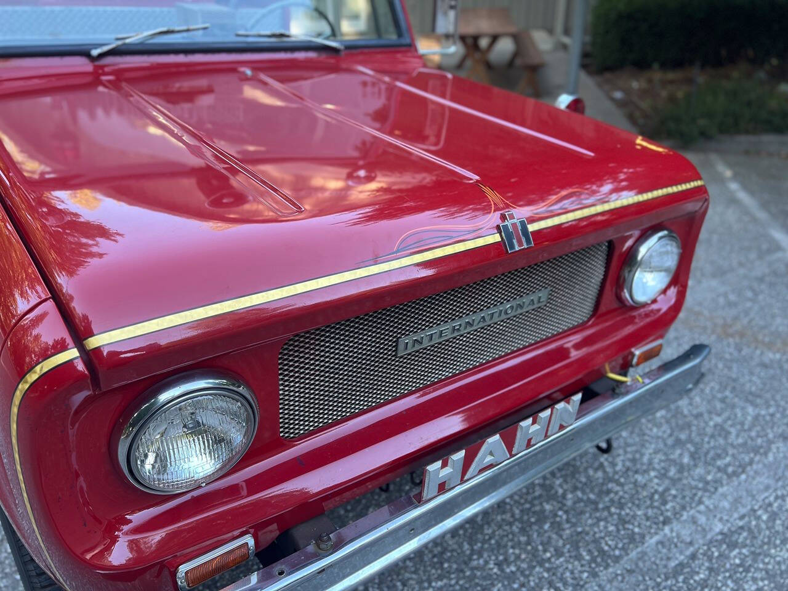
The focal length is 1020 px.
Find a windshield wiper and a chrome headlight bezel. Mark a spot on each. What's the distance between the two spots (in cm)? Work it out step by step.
Windshield wiper: pixel (144, 37), depth ≈ 229.2 cm
Chrome headlight bezel: pixel (174, 398), depth ≈ 147.4 cm
Difference across the image ≈ 76.6 cm
Depth difference = 229.2 - 147.4 = 81.8 cm
Straight-line distance = √(difference across the image² + depth difference²) = √(76.6² + 81.8²) = 112.1 cm
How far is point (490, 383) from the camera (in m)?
1.90
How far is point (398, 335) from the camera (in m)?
1.71
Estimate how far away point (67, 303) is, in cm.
141.2
